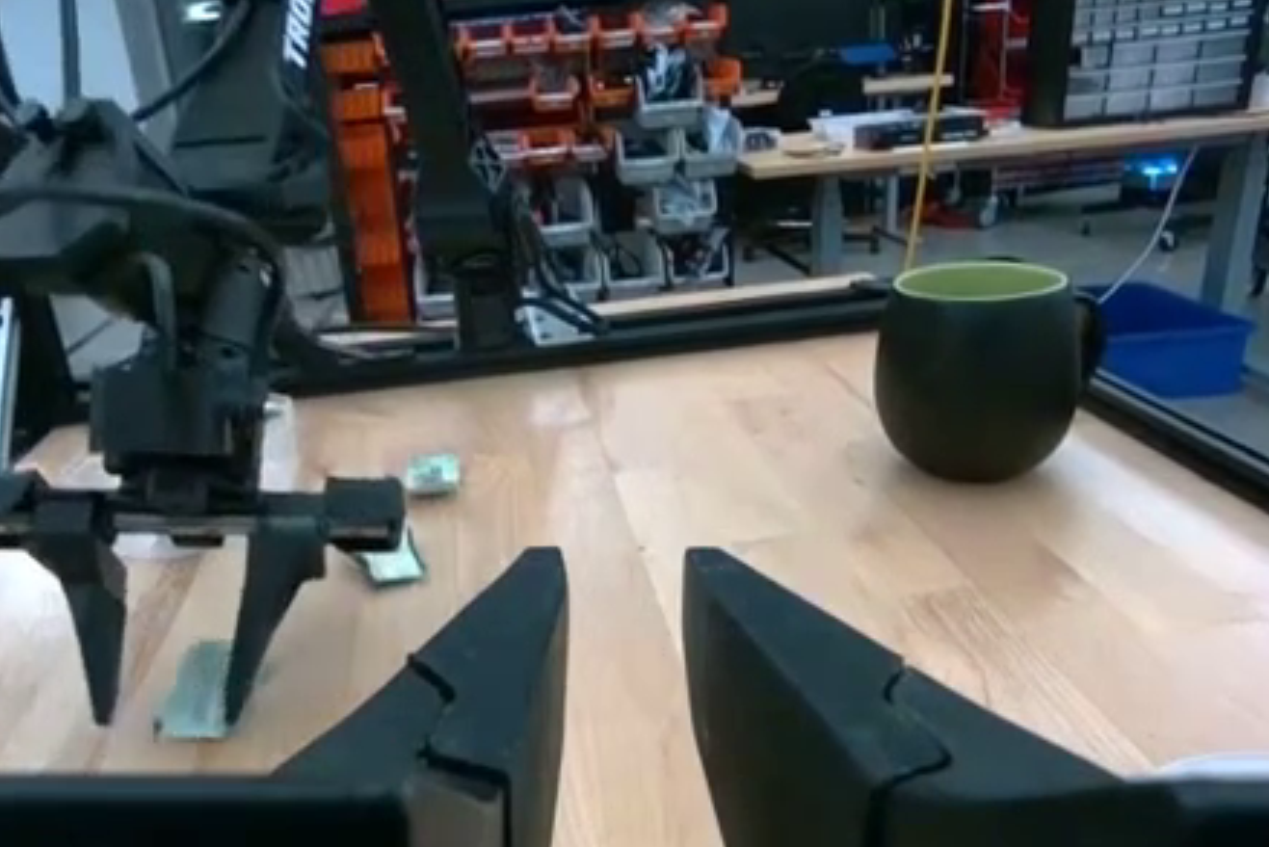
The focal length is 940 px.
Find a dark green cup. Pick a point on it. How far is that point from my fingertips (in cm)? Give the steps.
Where the fingertips would meet: pixel (617, 585), depth ≈ 10.9 cm
Dark green cup: pixel (990, 342), depth ≈ 46.3 cm
Ahead = object depth - fingertip depth = 46.3 - 10.9 = 35.4 cm
Right of the fingertips ≈ 21.9 cm
Down from the fingertips ≈ -6.0 cm
Total distance = √(ahead² + right² + down²) = √(35.4² + 21.9² + (-6.0)²) = 42.1 cm
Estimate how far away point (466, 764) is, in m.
0.059
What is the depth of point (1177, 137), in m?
2.439
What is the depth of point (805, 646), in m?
0.079
